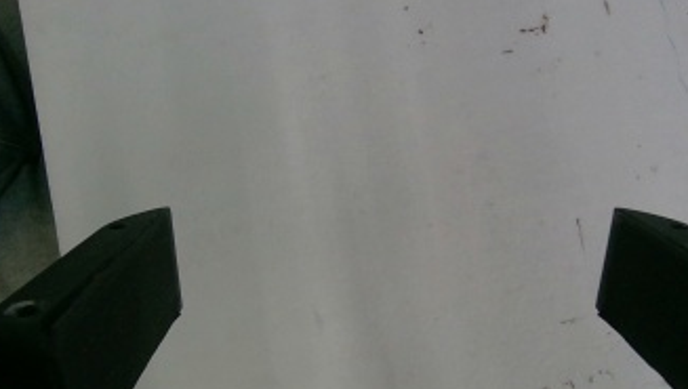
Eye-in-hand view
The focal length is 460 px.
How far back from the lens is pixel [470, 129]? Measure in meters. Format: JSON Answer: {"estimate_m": 0.211}
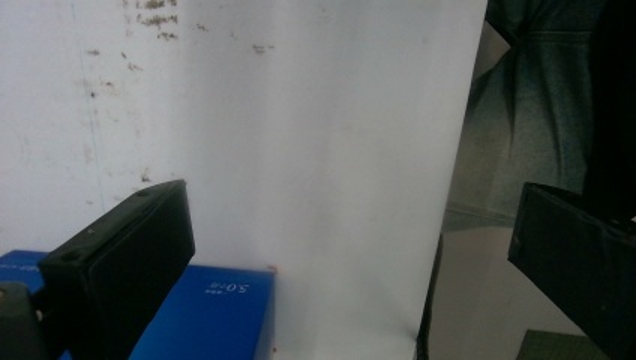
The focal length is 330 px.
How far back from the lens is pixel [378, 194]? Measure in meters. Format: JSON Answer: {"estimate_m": 0.278}
